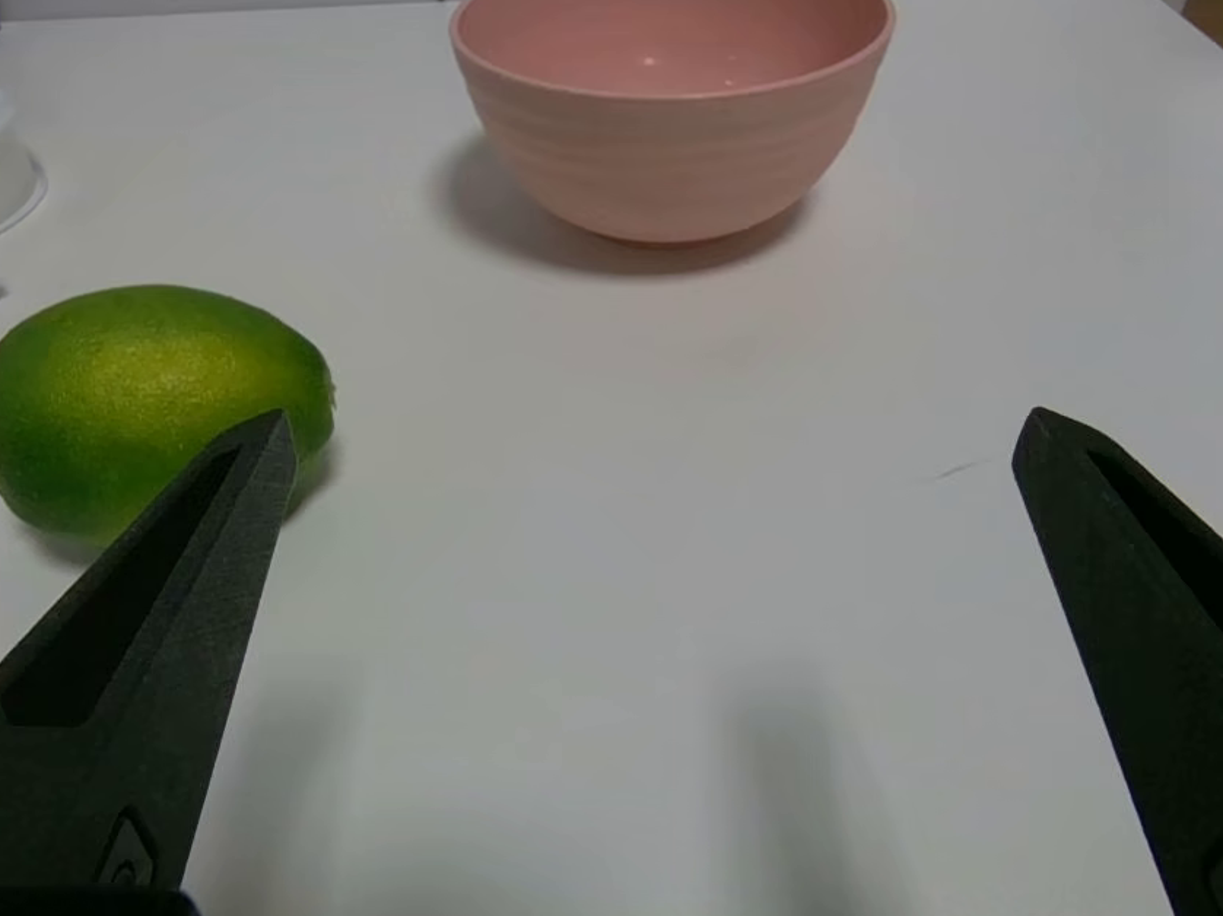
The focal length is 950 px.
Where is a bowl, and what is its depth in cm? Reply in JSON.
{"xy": [669, 67], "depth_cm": 39.1}
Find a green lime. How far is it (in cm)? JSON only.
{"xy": [143, 366], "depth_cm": 21.9}
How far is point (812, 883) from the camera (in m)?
0.183
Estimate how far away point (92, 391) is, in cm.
21.6
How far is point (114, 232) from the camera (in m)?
0.384
